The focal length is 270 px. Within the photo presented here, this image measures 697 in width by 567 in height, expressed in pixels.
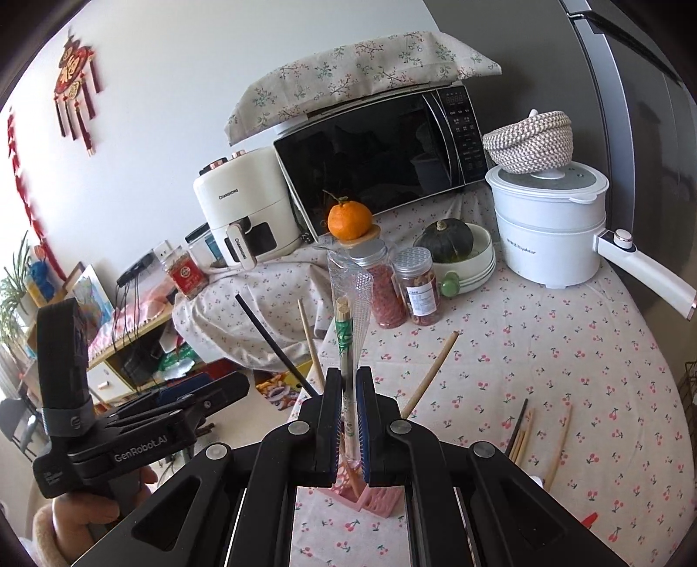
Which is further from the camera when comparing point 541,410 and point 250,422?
point 250,422

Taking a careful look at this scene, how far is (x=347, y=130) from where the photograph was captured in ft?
1.50

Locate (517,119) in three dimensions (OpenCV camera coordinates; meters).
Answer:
(0.448, -0.501, 0.482)

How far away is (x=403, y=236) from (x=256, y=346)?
1.623 feet

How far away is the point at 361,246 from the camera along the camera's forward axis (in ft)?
1.33

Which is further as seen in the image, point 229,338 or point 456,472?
point 229,338

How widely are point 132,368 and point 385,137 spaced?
3.837 feet

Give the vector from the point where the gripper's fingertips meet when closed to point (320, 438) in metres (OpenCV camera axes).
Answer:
(-0.011, 0.005, -0.053)

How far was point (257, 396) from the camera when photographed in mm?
898

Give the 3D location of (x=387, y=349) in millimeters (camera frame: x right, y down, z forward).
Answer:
(59, 68, 426)

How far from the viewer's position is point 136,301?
2.479ft

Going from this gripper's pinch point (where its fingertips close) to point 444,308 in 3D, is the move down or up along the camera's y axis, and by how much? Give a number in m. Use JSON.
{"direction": "up", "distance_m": 0.035}

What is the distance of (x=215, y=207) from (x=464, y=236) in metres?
0.56

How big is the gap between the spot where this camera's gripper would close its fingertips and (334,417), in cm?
4.3

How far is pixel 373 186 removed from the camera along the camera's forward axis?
0.54 metres

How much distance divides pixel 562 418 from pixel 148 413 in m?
0.39

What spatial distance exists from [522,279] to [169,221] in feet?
3.59

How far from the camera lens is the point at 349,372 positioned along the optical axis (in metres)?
0.12

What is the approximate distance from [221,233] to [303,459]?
0.68 metres

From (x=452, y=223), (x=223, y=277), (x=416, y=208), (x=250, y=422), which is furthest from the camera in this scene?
(x=250, y=422)

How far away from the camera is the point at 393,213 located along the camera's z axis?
0.61m

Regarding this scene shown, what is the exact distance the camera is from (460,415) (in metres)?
0.29

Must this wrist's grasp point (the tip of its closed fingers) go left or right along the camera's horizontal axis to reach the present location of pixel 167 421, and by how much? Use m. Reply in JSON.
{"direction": "left", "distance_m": 0.092}

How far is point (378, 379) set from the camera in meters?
0.39

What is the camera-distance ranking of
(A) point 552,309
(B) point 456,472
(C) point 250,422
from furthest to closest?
(C) point 250,422 > (A) point 552,309 > (B) point 456,472

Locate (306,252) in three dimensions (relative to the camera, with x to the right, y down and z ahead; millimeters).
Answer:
(-109, -134, 643)

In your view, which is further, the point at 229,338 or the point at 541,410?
the point at 229,338
